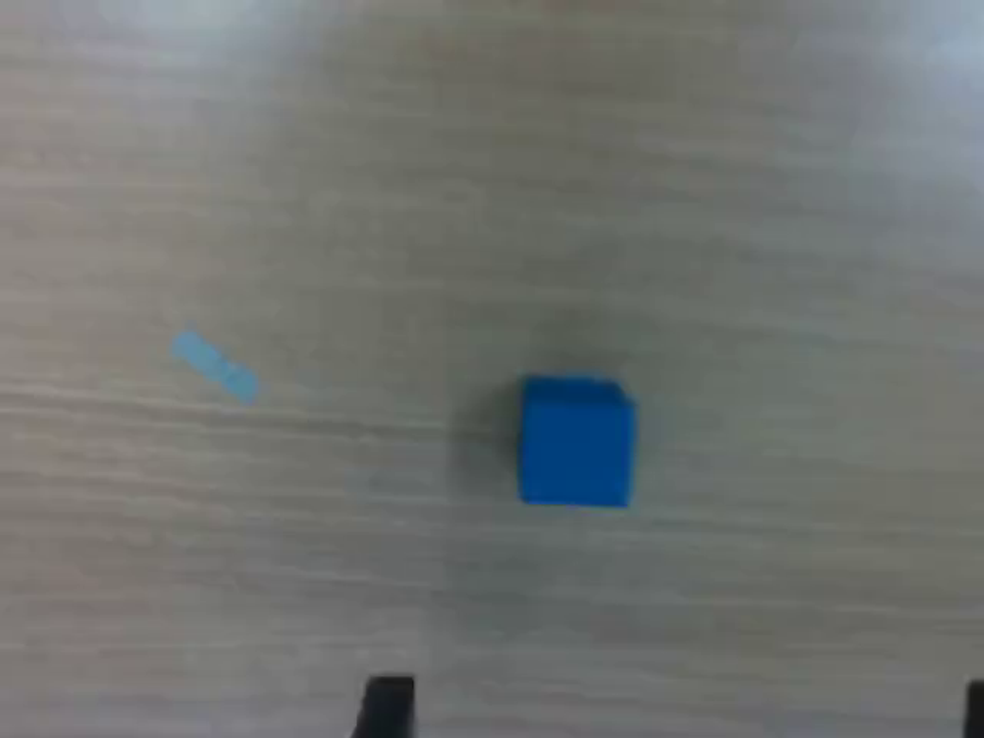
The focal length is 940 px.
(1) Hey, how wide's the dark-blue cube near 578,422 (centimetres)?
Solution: Approximately 2.6 cm
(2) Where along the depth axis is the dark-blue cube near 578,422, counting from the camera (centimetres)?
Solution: Approximately 21.7 cm
